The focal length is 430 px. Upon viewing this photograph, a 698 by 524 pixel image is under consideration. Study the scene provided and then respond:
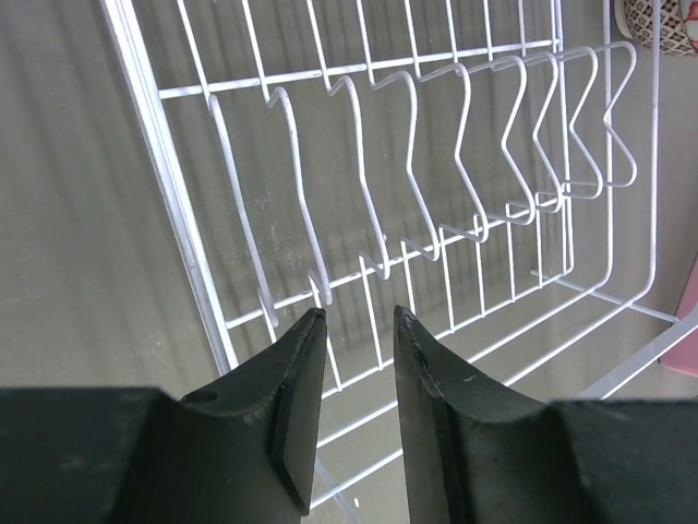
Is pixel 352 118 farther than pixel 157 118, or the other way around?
pixel 352 118

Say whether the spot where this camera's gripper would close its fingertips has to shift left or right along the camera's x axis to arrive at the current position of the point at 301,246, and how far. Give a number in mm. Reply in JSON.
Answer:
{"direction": "left", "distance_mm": 31}

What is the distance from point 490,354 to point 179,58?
0.29 metres

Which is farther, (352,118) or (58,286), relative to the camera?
(352,118)

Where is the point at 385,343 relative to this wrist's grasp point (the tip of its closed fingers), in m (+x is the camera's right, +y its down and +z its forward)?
(0.020, 0.035, 0.138)

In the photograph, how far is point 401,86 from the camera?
262 millimetres

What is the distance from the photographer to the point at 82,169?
7.33 inches

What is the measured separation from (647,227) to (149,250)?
1.535 feet

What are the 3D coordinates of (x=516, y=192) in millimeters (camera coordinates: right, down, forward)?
(126, -54, 330)

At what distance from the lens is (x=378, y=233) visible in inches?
10.35

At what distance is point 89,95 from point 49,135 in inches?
0.95

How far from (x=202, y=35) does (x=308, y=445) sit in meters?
0.19

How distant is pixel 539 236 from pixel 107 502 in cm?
36.2

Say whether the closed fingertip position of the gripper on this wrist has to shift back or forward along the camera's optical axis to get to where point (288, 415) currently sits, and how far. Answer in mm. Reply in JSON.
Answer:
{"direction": "back", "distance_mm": 72}

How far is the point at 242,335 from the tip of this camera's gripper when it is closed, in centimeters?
10.9

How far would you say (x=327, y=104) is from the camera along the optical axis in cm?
23.9

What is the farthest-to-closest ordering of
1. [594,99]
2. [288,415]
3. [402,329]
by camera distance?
[594,99] > [402,329] > [288,415]

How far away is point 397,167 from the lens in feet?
0.89

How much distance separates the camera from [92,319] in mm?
197

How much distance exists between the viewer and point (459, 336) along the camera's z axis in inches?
12.72

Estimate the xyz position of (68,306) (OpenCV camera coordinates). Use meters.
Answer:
(-0.130, 0.020, 0.192)

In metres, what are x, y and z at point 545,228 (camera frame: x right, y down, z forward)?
(0.160, -0.028, 0.354)

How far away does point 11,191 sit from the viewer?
0.575 ft

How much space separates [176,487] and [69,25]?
0.21 m

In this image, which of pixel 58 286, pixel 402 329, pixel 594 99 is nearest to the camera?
pixel 402 329

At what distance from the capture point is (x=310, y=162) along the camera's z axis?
9.43 inches

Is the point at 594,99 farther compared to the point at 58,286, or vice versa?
the point at 594,99
